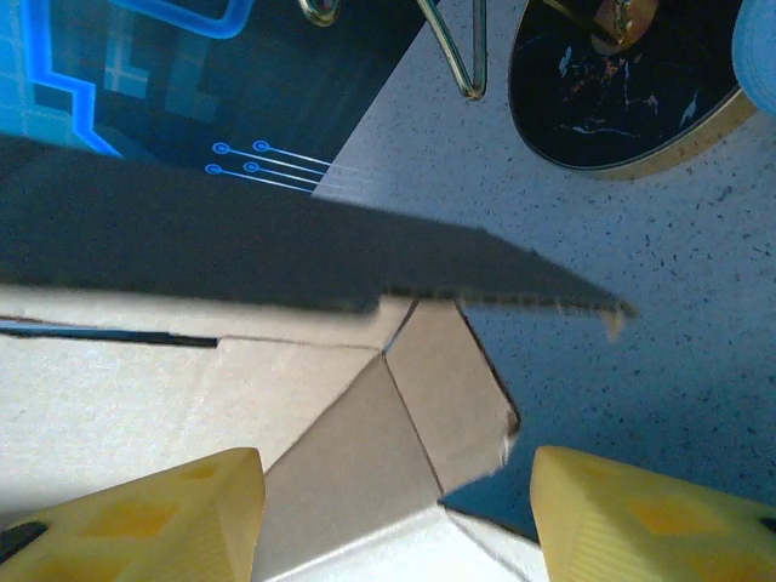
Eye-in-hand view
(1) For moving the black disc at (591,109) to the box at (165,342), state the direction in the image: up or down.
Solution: Down
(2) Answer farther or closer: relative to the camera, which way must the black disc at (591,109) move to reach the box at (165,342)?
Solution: Closer
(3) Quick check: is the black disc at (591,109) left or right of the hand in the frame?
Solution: Right
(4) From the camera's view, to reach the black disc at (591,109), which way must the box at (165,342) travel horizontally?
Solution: Right
